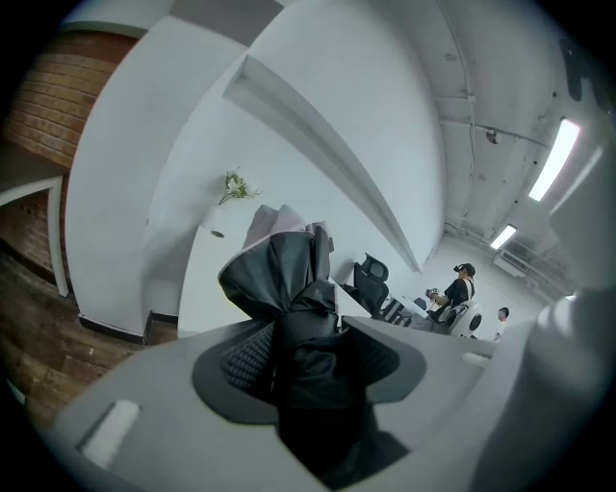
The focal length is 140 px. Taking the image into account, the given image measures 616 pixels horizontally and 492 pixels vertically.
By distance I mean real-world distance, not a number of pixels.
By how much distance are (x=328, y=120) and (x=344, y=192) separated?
522 mm

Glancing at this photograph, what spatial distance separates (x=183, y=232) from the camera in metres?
0.576

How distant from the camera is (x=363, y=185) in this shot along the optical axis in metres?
1.068

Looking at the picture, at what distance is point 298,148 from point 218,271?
724 mm

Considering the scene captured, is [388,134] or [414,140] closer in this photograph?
[388,134]

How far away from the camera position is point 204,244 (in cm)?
46.7

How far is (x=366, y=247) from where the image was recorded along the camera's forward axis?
1.495 meters

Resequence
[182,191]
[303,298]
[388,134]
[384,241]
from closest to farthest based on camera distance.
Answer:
[303,298]
[182,191]
[388,134]
[384,241]

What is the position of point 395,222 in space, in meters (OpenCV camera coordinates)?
(0.947, -0.247, 1.431)

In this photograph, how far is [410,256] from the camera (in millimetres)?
2447

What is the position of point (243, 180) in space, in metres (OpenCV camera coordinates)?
(-0.265, -0.267, 0.537)

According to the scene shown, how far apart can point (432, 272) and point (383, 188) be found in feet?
13.431

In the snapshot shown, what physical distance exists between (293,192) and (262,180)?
193 mm

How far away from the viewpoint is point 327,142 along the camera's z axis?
29.63 inches

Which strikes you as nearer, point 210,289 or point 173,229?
point 210,289

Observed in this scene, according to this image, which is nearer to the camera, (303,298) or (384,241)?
(303,298)

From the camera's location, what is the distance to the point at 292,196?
32.17 inches

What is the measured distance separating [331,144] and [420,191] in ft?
4.608

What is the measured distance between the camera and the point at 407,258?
8.724ft

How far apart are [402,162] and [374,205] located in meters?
0.459

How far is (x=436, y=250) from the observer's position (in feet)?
11.711

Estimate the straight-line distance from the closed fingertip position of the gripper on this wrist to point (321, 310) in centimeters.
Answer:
1.2

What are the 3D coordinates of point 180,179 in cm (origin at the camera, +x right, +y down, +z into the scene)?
(-55.8, -29.0, 48.2)

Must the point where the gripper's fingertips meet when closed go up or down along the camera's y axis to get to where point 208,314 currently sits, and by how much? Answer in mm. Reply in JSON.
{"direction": "down", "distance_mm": 88}

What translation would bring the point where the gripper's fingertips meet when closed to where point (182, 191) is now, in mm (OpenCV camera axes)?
(-569, -293, 398)

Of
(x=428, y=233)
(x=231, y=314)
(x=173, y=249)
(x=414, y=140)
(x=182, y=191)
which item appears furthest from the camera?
(x=428, y=233)

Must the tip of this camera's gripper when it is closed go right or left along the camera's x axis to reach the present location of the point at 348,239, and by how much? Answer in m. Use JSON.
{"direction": "right", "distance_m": 0.360}
